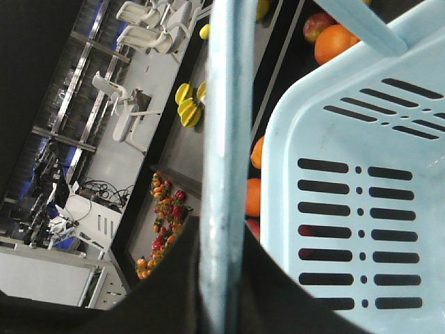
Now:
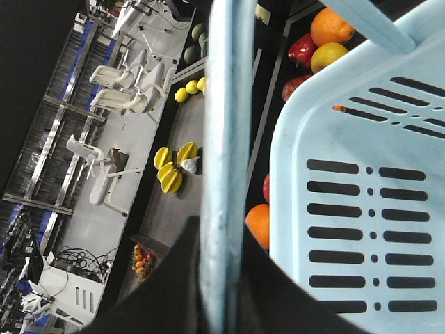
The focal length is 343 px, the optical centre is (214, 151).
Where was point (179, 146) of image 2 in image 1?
[200, 83]
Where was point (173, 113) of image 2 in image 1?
[196, 52]
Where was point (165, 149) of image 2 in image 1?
[187, 85]
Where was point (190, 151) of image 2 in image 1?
hidden
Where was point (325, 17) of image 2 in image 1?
out of view
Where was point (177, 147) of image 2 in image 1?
[198, 84]
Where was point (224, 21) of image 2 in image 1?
moved
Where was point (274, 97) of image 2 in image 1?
[295, 32]
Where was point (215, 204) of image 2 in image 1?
moved
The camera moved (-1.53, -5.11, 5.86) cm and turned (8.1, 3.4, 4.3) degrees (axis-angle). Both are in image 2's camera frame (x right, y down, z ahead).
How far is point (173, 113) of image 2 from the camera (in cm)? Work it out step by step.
In image 1: (196, 52)
Lens distortion: small
Corrected for the turn = (196, 52) rotated by (-8.1, -3.4, -4.3) degrees = (171, 105)
Disparity in y = 105 - 113 = -8 px, too small to triangulate
Depth ≈ 157.6 cm
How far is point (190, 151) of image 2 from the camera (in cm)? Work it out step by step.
In image 1: hidden, so can't triangulate
Depth ≈ 122.6 cm
